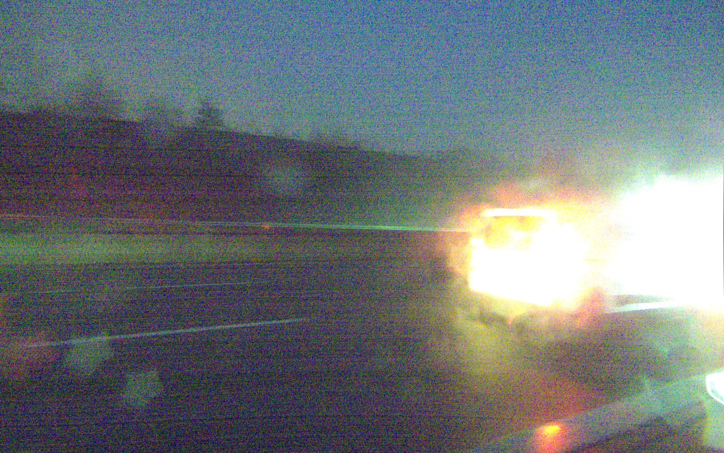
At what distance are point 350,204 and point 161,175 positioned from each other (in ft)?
71.0

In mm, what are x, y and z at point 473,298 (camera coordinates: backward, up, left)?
(-4341, -774, -1265)

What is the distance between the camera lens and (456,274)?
446 cm

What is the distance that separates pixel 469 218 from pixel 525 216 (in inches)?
36.6

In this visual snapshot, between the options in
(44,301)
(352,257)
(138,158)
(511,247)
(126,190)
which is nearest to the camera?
(511,247)

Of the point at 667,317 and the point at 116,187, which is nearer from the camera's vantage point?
the point at 667,317

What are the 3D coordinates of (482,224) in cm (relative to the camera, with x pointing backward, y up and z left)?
(-446, 5, -141)

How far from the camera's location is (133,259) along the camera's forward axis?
12.2m

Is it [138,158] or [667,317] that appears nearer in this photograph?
[667,317]

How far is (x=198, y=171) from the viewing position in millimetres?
40000

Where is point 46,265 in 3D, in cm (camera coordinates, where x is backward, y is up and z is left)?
(-1114, -103, 955)

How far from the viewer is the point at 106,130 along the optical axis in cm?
4197

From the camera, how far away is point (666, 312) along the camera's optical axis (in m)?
6.63

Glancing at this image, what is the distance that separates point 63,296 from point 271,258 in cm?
774

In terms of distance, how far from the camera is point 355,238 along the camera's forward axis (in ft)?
53.1

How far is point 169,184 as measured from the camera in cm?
3754

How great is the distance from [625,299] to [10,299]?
10.1 metres

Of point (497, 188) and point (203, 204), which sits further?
point (203, 204)

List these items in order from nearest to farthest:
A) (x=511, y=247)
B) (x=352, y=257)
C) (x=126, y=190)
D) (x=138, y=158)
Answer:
1. (x=511, y=247)
2. (x=352, y=257)
3. (x=126, y=190)
4. (x=138, y=158)

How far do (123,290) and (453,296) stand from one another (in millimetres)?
6504

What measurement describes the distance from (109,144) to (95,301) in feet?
146

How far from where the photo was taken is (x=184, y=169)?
3974 cm

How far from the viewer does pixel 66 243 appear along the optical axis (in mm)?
11491
